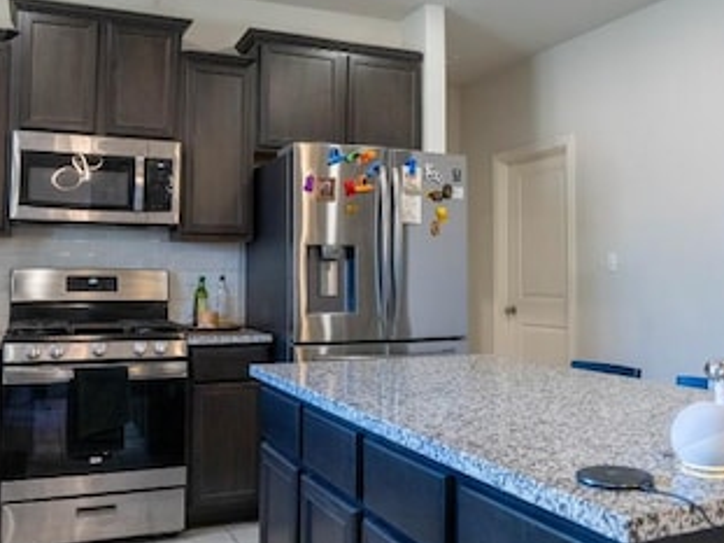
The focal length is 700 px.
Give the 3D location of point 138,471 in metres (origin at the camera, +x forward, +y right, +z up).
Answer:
(3.13, -1.03, -0.91)

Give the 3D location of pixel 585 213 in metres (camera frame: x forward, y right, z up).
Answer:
(4.71, 1.44, 0.38)

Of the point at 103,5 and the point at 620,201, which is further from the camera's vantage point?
the point at 620,201

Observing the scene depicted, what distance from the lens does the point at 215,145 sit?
3678 millimetres

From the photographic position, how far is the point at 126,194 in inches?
134

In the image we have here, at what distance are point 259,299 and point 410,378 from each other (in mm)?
1918

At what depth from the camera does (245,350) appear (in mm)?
3387

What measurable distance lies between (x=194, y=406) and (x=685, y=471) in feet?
8.44

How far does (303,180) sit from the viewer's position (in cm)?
339

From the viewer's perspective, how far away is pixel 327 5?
4219 mm

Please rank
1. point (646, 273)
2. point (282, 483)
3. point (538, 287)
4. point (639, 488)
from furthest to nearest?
point (538, 287), point (646, 273), point (282, 483), point (639, 488)

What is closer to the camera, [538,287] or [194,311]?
[194,311]

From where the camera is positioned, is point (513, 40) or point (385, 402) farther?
point (513, 40)

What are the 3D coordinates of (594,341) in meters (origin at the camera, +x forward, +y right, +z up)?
(4.63, 1.48, -0.45)

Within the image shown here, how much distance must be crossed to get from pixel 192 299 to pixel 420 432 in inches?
111

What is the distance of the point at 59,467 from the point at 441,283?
203cm

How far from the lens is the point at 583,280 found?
15.5 feet

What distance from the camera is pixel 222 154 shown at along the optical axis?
3695 millimetres

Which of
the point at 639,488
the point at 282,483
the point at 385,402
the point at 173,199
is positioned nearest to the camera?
the point at 639,488

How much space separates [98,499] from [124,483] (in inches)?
5.0

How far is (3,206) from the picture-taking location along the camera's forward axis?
3.25 meters

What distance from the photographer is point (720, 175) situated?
12.7ft

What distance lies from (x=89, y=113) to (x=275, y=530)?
2266 millimetres
